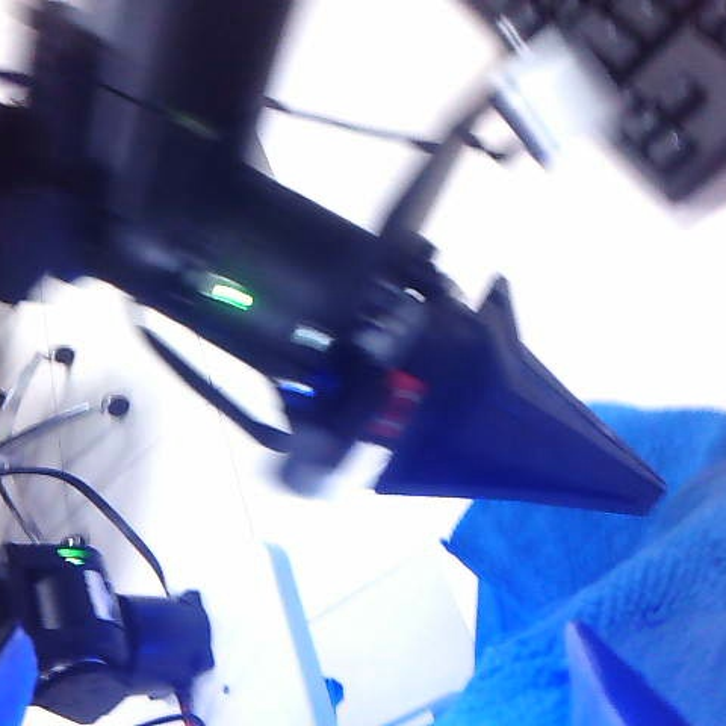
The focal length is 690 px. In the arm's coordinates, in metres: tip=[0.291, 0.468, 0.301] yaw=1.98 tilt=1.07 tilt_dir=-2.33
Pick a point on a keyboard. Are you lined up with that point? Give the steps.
Keyboard: pixel (669, 76)
Going straight down, the gripper lands at: (699, 648)
Offset right in the picture ≈ 0.032 m (as if seen from straight overhead; perspective puts the point's pixel left of the landing spot)
Offset up in the picture ≈ 0.261 m
Picture right, in the arm's axes = (cos(yaw), sin(yaw)) = (cos(1.98), sin(1.98)) = (-0.398, 0.917)
Picture up, in the arm's axes = (-sin(yaw), cos(yaw)) = (-0.917, -0.398)
Move = offset right * picture right + offset up * picture up = 0.032 * (-0.398, 0.917) + 0.261 * (-0.917, -0.398) = (-0.252, -0.075) m
New position = tip + move = (0.291, 0.468) + (-0.252, -0.075) = (0.039, 0.393) m
Length of the move = sqrt((-0.252)^2 + (-0.075)^2) = 0.263 m
Lined up (within 0.02 m)? 0.263 >= 0.02, so no
